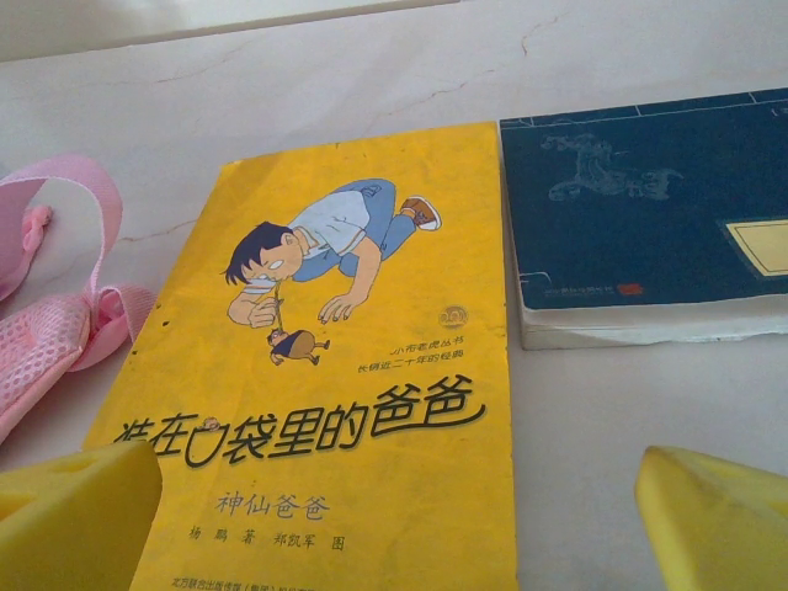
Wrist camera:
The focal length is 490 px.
Q1. Scanning the image from left to right, is the pink strap located at (x=62, y=319) passed before the yellow picture book located at (x=345, y=369)?
A1. yes

Q2. If you cut the photo vertically between the yellow picture book located at (x=345, y=369) and the pink strap located at (x=62, y=319), would the pink strap located at (x=62, y=319) be on the right-hand piece?
A2. no

